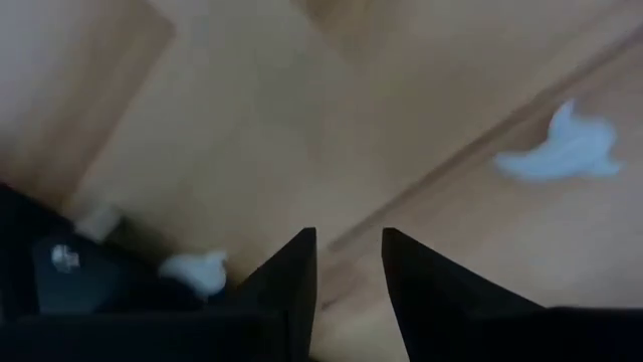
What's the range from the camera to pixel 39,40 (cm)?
9.9 centimeters
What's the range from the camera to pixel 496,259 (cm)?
14.4 centimeters
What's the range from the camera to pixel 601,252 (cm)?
14.0 centimeters
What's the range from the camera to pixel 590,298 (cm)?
15.7 centimeters
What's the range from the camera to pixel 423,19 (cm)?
9.2 centimeters
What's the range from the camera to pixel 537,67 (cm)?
9.8 centimeters
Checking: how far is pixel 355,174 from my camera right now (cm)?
12.2 centimeters
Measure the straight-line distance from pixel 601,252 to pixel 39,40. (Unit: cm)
22.4 centimeters
